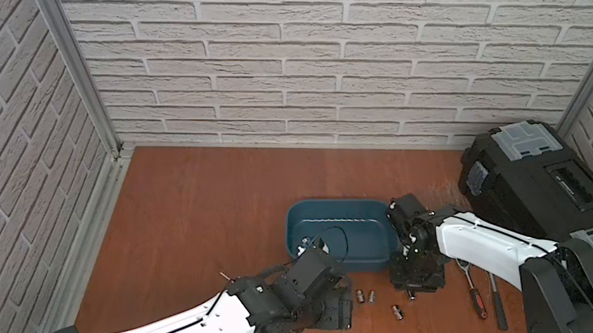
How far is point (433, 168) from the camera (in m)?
1.198
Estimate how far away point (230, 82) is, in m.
1.116
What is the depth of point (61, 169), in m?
1.017
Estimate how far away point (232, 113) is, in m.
1.191
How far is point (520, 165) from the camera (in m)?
0.971
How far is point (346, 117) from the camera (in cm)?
120.3
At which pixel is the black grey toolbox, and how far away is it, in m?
(520, 178), 0.948 m
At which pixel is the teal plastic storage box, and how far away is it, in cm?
(366, 231), 107.8 cm
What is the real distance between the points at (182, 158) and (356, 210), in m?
0.485
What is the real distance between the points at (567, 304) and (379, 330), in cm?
45.9
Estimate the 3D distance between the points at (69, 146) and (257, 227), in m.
0.469
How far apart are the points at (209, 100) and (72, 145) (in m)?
0.335
